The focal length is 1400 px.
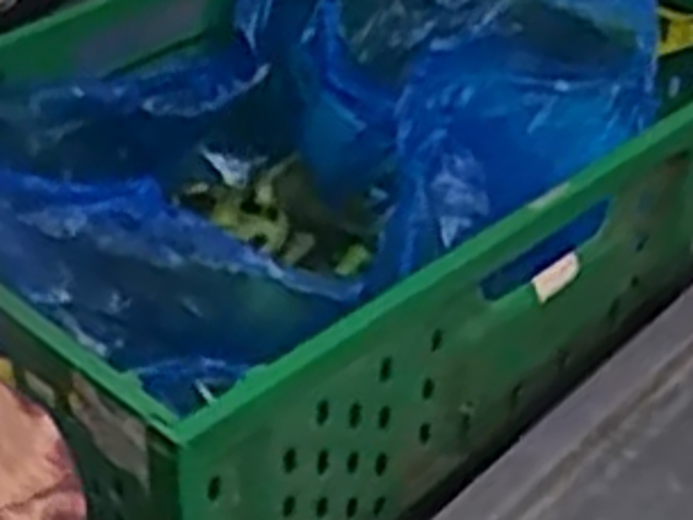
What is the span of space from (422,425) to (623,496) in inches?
9.08

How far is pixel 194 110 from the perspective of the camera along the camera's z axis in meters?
1.042

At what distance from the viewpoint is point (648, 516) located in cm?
56.9

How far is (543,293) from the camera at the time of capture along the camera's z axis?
32.77 inches

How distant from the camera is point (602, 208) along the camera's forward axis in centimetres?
85.6

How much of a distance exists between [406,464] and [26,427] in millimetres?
459

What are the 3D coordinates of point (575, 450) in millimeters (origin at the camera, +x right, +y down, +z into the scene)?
(92, 77, 583)

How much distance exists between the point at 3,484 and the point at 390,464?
1.472ft

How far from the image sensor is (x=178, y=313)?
73.3 cm

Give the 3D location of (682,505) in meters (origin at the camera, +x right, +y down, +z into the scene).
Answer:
(0.132, 0.098, 0.575)

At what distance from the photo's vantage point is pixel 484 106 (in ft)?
2.940

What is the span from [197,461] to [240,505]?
68 mm

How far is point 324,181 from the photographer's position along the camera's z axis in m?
1.054

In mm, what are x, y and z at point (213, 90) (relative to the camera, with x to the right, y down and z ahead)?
(-99, -125, 1033)

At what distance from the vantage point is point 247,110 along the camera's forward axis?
43.34 inches

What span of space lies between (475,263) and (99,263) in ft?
0.668

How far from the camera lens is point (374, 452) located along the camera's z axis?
755 millimetres
